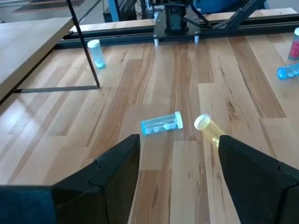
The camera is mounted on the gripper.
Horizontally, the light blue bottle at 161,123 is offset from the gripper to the left.
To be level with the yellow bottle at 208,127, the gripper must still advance 7.3 inches.
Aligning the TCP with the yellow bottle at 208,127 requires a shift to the right.
